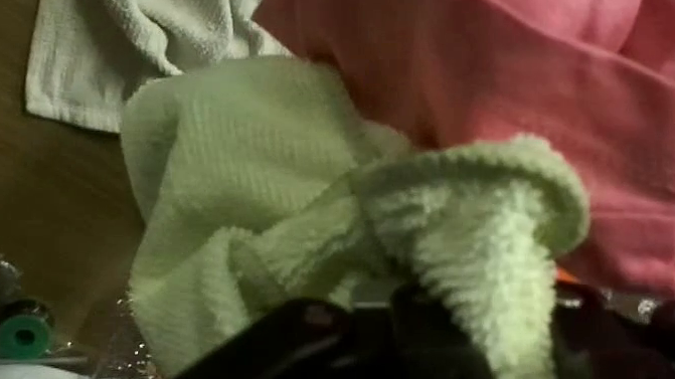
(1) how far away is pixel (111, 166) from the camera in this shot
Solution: The depth is 66.3 cm.
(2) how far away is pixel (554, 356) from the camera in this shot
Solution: The depth is 11.7 cm.
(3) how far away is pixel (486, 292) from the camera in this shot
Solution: The depth is 12.2 cm.
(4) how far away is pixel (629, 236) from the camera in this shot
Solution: The depth is 14.6 cm.
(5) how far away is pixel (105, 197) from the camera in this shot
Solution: The depth is 67.3 cm.
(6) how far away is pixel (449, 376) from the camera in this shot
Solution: The depth is 9.9 cm.
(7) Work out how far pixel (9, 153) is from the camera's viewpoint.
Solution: That's 63.4 cm.
